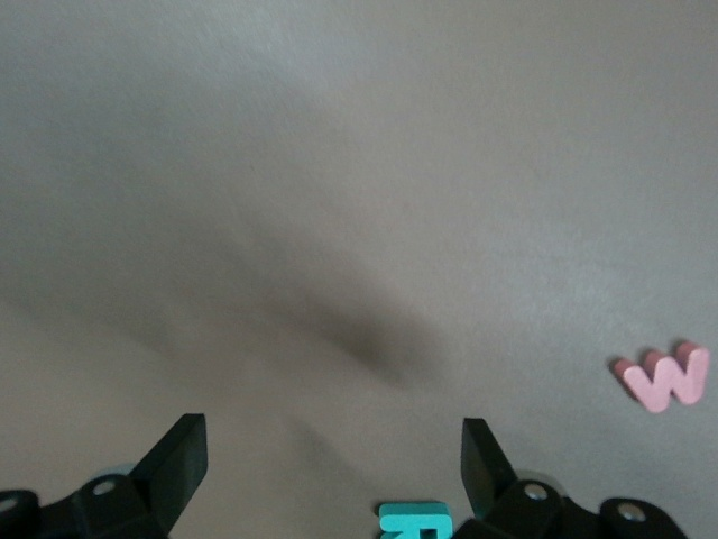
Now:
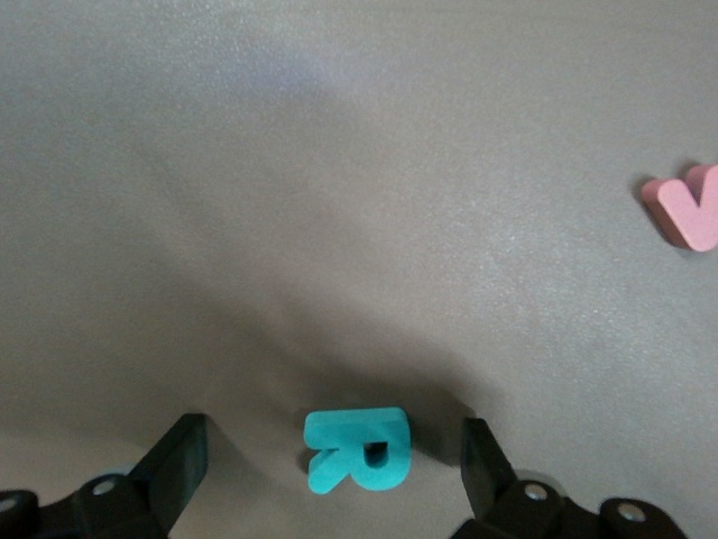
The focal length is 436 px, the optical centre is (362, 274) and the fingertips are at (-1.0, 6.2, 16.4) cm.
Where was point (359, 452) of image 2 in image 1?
[416, 534]
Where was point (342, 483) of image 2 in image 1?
out of view
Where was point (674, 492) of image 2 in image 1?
out of view
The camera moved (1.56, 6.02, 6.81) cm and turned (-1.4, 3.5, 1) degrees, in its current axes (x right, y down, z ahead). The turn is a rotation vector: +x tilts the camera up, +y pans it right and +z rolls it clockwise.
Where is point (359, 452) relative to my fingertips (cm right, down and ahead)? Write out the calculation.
In image 1: (416, 534)
Lens distortion: small
With the camera's turn undone = (416, 534) rotated by (1.4, -3.5, -1) degrees = (393, 518)
Parallax in y = 518 - 452 = 66 px
Pixels from centre = 518 - 274 = 244 px
Depth = (focal length * move down - pixels from centre * move ahead) / parallax = (436 * 6.02 - 244 * 6.81) / 66 = (2624.72 - 1661.64) / 66 = 963.08 / 66 = 14.6 cm
Right of the camera = (x - centre x) * depth / focal length = (359 - 362) * 14.6 / 436 = -0.1 cm
Down from the camera = (y - centre y) * depth / focal length = (452 - 274) * 14.6 / 436 = 6.0 cm
From the fingertips = (right, down, depth) - fingertips = (-0.1, 6.0, 14.6) - (-1.0, 6.2, 16.4) = (0.9, -0.2, -1.8) cm
Between the fingers? yes
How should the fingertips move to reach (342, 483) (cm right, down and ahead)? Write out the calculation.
In image 1: out of view, so can't triangulate
Estimated depth: about 14.9 cm
Right of the camera = (x - centre x) * depth / focal length = (342 - 362) * 14.9 / 436 = -0.7 cm
Down from the camera = (y - centre y) * depth / focal length = (483 - 274) * 14.9 / 436 = 7.1 cm
From the fingertips = (right, down, depth) - fingertips = (-0.7, 7.1, 14.9) - (-1.0, 6.2, 16.4) = (0.3, 0.9, -1.5) cm
Between the fingers? yes
